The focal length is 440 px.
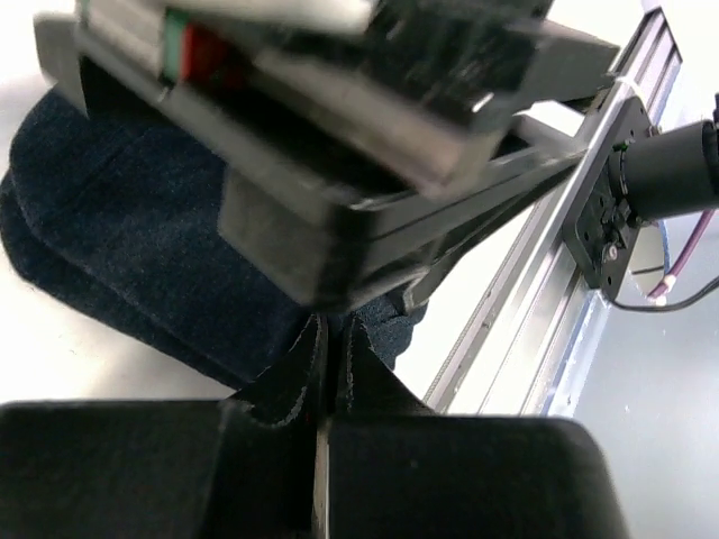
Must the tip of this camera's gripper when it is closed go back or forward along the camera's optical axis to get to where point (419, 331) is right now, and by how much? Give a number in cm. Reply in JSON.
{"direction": "forward", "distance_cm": 5.5}

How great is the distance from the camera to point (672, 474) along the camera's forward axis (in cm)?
34.9

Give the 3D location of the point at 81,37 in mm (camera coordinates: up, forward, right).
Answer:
(35, 65, -42)

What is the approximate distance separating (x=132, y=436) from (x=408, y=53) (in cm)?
4.2

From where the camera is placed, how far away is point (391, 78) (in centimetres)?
4.4

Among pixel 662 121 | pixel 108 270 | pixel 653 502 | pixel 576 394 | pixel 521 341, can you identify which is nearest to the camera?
pixel 108 270

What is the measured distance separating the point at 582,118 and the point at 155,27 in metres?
0.358

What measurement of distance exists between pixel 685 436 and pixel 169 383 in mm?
428

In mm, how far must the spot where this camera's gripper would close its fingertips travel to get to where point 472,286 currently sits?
106

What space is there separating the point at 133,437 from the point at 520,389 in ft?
0.791

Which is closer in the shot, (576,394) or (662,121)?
(576,394)

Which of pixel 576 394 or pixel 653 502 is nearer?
pixel 576 394

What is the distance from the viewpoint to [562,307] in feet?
0.919

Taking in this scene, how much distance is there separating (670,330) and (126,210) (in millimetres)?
428

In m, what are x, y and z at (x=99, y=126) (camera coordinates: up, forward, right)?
(0.043, 0.129, -0.076)

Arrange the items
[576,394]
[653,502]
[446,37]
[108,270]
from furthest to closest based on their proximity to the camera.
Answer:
[653,502] > [576,394] > [108,270] > [446,37]

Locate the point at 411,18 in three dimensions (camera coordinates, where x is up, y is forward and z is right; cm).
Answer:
(2.6, 4.4, 0.5)

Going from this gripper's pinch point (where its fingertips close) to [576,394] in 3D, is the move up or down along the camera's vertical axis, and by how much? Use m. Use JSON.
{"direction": "down", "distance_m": 0.058}

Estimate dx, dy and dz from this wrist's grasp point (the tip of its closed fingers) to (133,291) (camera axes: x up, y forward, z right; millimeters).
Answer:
(12, -18, -61)

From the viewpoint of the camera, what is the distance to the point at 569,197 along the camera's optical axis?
0.303 m

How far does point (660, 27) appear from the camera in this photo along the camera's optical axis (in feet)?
1.577

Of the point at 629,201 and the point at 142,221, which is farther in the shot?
the point at 629,201

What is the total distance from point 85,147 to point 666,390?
1.404 ft

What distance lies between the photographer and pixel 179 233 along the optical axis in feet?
0.462

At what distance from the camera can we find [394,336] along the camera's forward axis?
0.533 feet

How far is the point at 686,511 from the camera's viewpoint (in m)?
0.359

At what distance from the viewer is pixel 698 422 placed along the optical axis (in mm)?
396
